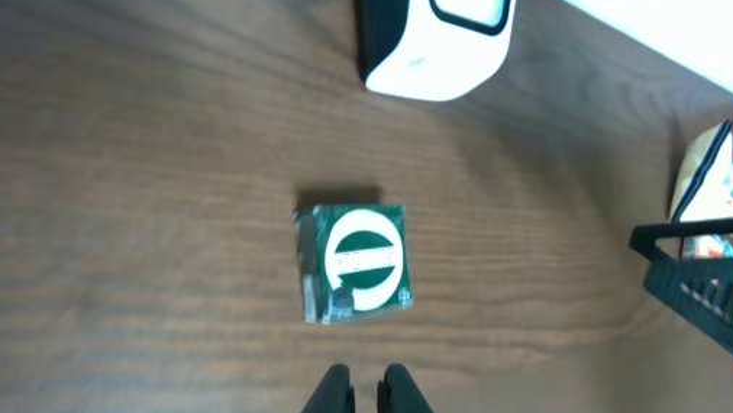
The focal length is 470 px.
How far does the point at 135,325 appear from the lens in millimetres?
218

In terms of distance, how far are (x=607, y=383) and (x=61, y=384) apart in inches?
18.39

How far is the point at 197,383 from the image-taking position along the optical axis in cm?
23.1

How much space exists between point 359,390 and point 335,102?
183 mm

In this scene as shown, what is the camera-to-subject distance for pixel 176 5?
0.826 feet

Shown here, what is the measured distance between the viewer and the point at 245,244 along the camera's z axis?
0.843ft

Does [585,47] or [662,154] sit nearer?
[585,47]

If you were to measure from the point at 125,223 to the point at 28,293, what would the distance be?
4.8 centimetres

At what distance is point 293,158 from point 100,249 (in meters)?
0.115

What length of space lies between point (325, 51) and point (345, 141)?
0.195 ft

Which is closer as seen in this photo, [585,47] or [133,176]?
[133,176]

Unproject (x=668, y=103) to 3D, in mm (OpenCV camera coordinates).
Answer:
(411, -140, 644)

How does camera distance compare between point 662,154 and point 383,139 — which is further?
point 662,154

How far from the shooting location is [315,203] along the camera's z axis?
0.287 m

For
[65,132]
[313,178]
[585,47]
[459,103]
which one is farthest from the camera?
[585,47]

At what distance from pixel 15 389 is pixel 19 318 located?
2.9cm

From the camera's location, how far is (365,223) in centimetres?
27.6

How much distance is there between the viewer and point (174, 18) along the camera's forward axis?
251 mm

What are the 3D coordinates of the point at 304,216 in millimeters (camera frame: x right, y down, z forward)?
(-36, 6, 273)

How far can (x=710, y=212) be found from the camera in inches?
22.81

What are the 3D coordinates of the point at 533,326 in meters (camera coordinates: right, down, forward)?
(0.144, 0.104, 0.401)

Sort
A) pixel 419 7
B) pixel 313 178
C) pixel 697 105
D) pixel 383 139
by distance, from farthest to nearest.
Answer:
1. pixel 697 105
2. pixel 383 139
3. pixel 313 178
4. pixel 419 7

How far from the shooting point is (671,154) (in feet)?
2.066
